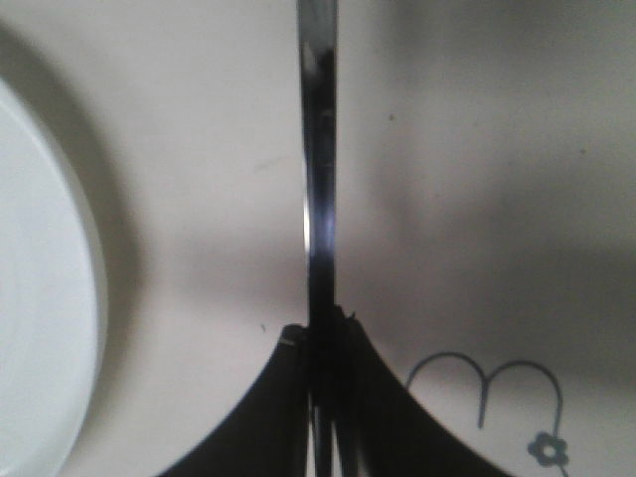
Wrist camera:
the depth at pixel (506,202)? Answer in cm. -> Depth: 14.6 cm.
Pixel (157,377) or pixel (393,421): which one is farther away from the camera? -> That would be pixel (157,377).
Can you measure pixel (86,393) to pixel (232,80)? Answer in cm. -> It's about 10.9 cm.
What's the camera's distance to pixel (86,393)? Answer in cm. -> Somewhere near 15.7 cm.
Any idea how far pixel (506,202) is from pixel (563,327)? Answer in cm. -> My estimate is 4.2 cm.
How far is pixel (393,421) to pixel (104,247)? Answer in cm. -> Roughly 12.6 cm.
